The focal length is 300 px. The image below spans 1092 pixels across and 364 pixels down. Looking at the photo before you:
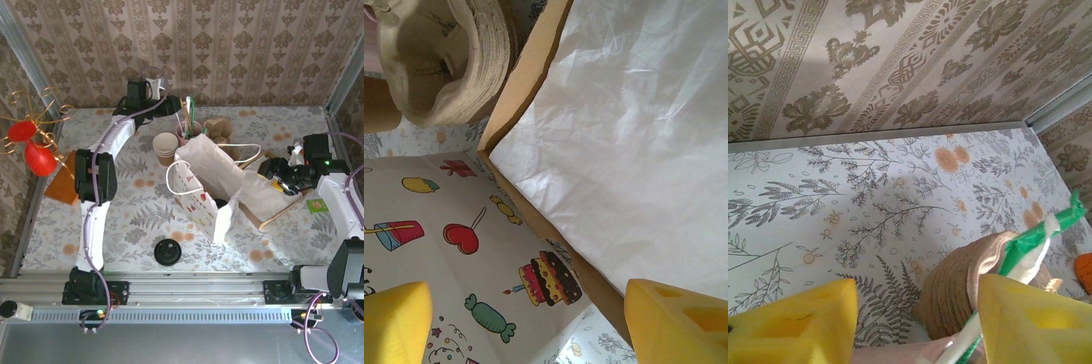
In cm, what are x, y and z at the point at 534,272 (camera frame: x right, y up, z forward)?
(-1.0, -7.3, 24.0)

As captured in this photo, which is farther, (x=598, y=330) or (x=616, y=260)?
(x=598, y=330)

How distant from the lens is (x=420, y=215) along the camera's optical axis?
21.2 cm

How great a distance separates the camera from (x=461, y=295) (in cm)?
19.0

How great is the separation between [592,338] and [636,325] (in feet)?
0.705

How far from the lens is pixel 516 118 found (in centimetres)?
24.0

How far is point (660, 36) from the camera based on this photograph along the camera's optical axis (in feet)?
0.533

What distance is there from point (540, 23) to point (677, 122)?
0.103 metres

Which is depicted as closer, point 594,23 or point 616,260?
point 594,23

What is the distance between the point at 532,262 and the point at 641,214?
0.329 feet

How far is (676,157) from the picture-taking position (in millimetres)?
172

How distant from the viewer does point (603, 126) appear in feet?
0.644

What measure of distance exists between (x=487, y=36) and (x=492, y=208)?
144mm

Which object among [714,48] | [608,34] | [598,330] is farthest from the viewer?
[598,330]

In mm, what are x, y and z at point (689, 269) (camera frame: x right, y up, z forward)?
(86, -53, 184)

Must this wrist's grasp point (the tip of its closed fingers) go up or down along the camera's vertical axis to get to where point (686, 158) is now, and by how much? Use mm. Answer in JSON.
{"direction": "up", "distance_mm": 49}

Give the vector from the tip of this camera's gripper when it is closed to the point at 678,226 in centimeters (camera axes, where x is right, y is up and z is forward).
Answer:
(8.5, 0.9, 9.0)

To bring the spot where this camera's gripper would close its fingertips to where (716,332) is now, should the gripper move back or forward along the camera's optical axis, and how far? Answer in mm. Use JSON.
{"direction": "back", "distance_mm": 29}

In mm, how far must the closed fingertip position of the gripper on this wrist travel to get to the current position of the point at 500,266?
139

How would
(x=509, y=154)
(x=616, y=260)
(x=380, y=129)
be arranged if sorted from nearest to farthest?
(x=616, y=260) → (x=509, y=154) → (x=380, y=129)

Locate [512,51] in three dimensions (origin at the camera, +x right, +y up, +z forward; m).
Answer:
(-0.023, 0.090, 0.202)

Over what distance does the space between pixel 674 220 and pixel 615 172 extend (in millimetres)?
46

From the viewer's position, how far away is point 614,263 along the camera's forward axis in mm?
206

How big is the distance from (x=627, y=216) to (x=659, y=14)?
0.119 metres

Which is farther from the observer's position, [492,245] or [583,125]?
[492,245]

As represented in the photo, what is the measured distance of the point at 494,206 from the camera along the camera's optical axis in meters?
0.272

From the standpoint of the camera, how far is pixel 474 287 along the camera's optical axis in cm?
20.0
